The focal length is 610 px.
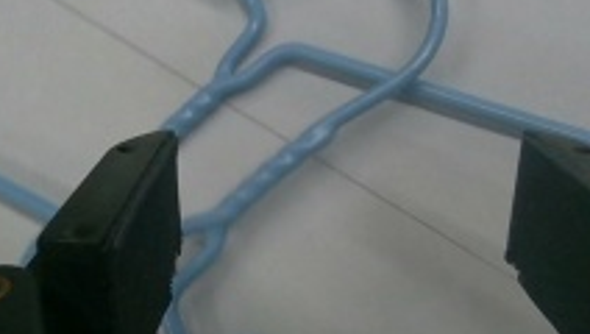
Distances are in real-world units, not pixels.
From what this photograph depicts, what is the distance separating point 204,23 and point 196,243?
0.198 feet

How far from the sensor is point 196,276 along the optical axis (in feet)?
0.482

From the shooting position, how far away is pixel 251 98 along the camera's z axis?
6.17 inches

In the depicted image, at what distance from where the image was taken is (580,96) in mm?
143

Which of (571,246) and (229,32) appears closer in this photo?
(571,246)

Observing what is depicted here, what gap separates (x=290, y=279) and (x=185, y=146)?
4.4 centimetres

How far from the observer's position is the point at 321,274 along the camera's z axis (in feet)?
0.468

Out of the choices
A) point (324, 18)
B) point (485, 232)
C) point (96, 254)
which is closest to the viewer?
point (96, 254)

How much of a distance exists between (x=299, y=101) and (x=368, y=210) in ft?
0.108

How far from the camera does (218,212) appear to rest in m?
0.150

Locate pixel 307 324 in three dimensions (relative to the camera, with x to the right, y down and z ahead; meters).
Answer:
(0.003, 0.036, 0.140)

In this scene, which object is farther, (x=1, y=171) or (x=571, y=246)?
(x=1, y=171)

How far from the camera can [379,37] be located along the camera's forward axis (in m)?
0.155

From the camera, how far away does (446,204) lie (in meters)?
0.142

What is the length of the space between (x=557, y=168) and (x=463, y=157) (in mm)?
58

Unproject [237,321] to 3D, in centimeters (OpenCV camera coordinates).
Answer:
(-1.3, 3.6, 14.3)

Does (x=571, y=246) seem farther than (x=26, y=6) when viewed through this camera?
No

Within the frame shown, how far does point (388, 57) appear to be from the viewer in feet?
0.505

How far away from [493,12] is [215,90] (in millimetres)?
74

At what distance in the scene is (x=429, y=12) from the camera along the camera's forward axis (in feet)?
0.509

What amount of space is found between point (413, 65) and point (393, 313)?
0.195 ft

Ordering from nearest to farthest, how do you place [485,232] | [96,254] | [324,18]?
[96,254] < [485,232] < [324,18]

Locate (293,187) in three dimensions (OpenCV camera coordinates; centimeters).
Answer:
(0.0, 0.5, 14.9)
